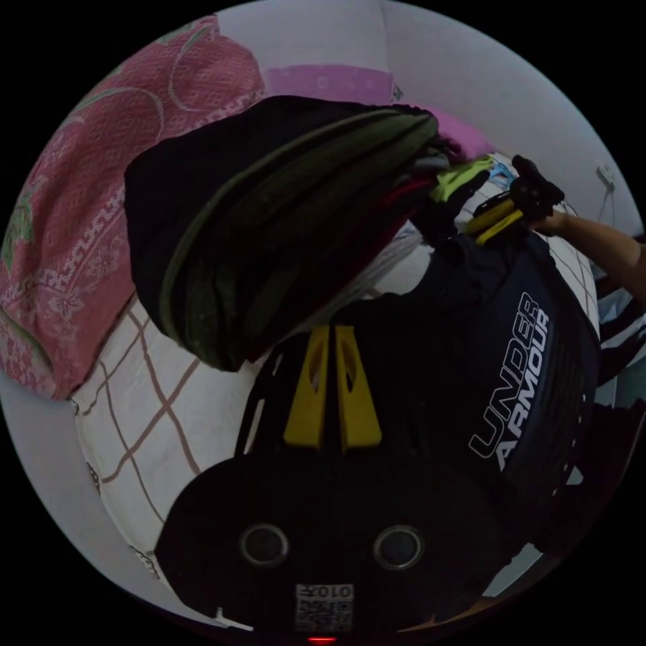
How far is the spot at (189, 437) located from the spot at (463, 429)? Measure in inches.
approximately 15.4 in
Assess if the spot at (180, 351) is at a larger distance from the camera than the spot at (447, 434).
yes
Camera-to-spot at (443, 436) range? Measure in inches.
approximately 7.2 in
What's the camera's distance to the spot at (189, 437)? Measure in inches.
approximately 8.7 in
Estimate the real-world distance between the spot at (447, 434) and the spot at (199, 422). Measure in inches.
approximately 13.6 in
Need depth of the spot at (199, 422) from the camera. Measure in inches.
approximately 9.0 in
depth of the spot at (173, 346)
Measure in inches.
approximately 11.1 in
